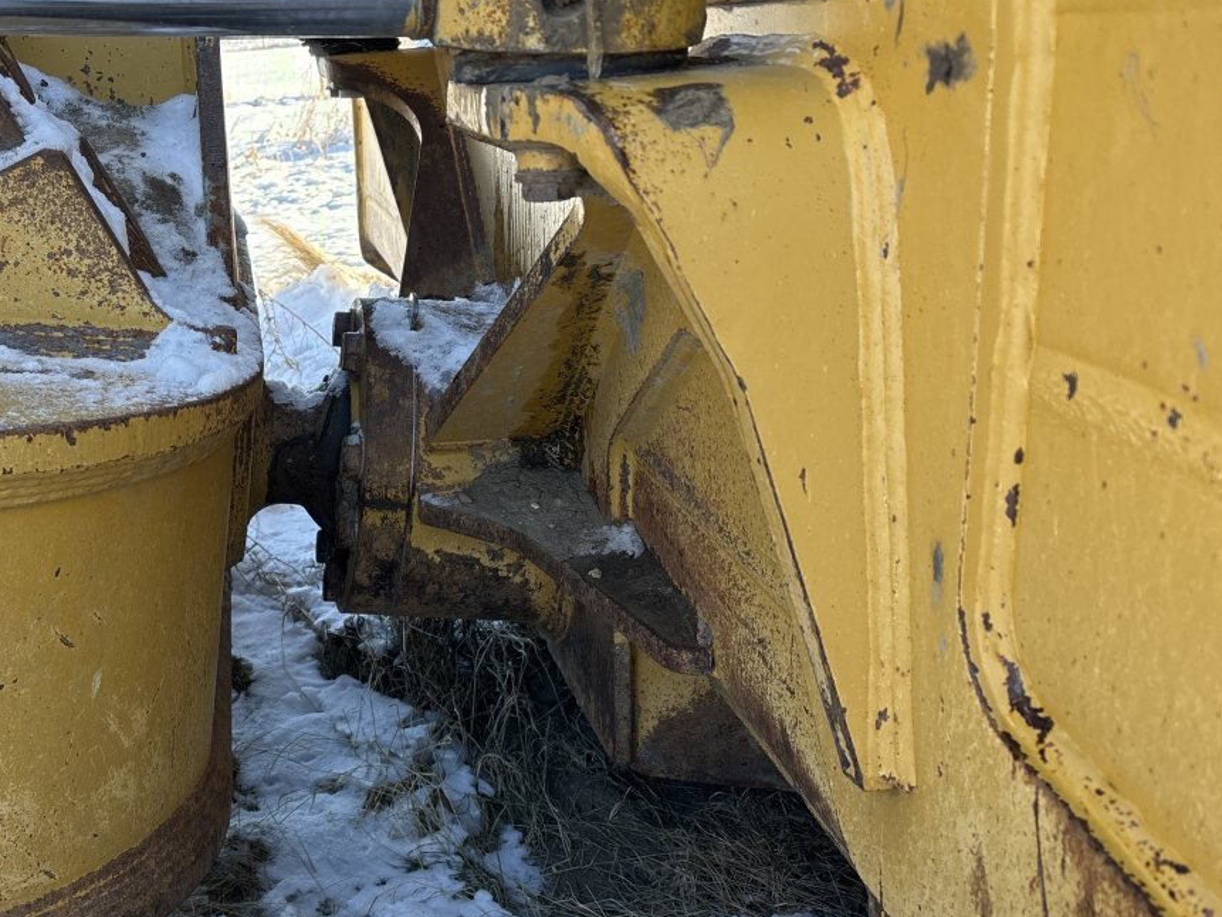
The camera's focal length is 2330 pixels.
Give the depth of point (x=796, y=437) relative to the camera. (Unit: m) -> 1.350m
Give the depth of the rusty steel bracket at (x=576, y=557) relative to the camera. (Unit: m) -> 1.765m
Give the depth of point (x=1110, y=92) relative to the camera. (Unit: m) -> 1.131m
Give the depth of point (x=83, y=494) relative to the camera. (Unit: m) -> 1.519m
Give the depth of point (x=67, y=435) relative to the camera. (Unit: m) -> 1.471m
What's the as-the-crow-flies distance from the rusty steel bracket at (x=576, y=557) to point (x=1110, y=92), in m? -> 0.705m
